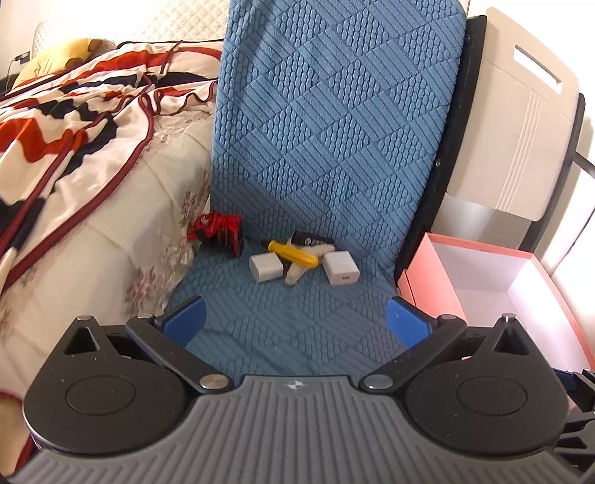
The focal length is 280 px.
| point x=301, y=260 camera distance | 428 millimetres |
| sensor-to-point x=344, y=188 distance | 442 millimetres |
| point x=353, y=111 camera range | 374 millimetres |
